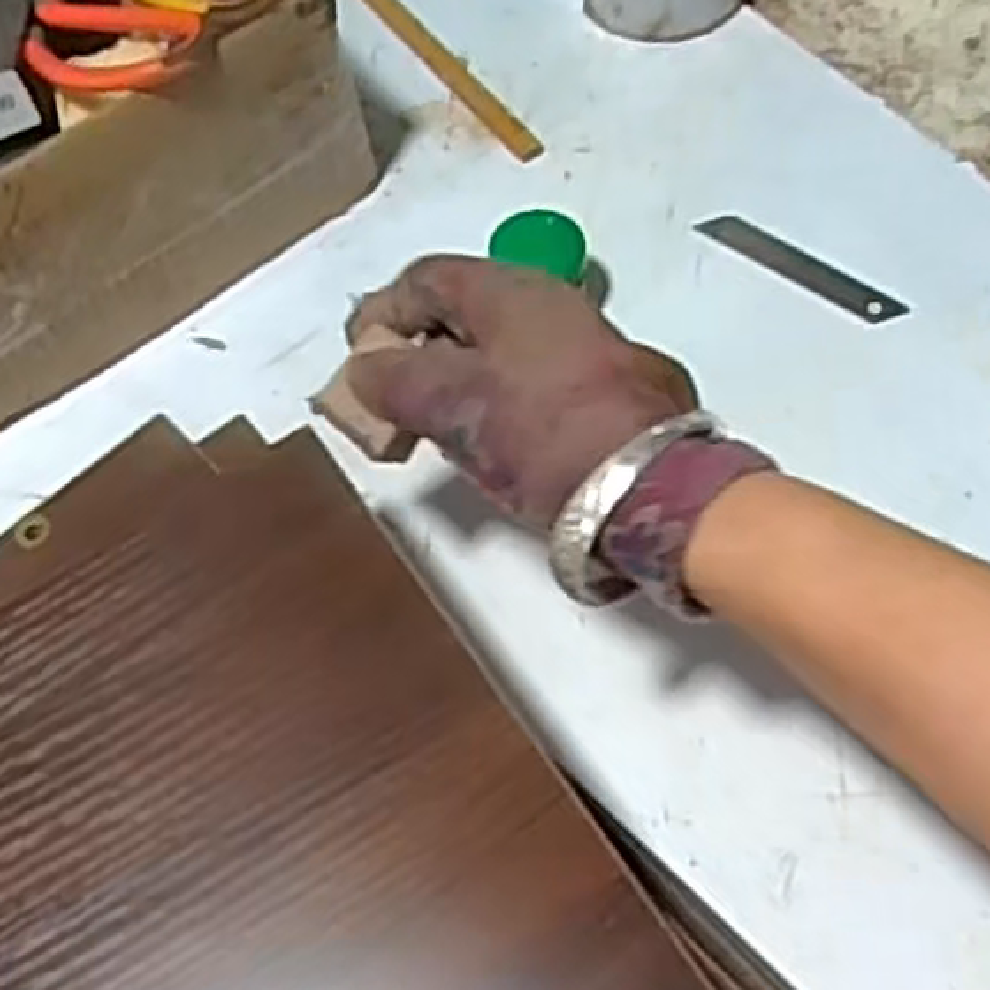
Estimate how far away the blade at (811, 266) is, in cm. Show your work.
Opposite edges: (706, 220), (896, 318)
Real size ≈ 9.4 cm
Size in the image = sqrt((896 - 706)^2 + (318 - 220)^2) = 214 px
Focal length ≈ 1350 px
Distance from the camera = focal length * real size / size in the image = 1350 * 9.4 / 214 = 59.3 cm
